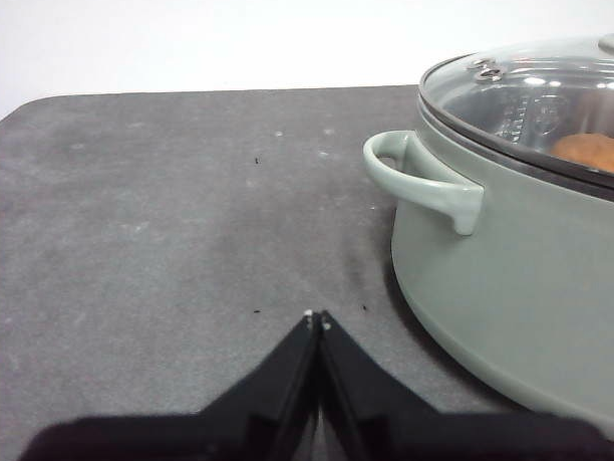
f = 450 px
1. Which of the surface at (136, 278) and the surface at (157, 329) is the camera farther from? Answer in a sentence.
That's the surface at (136, 278).
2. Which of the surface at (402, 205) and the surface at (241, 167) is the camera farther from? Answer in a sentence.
That's the surface at (241, 167).
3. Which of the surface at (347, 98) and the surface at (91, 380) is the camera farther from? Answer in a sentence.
That's the surface at (347, 98).
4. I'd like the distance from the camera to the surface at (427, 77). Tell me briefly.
Roughly 26.8 cm from the viewpoint.
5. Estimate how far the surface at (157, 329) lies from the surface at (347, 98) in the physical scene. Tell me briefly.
Roughly 50.5 cm.
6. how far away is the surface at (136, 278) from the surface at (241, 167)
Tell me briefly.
approx 19.8 cm
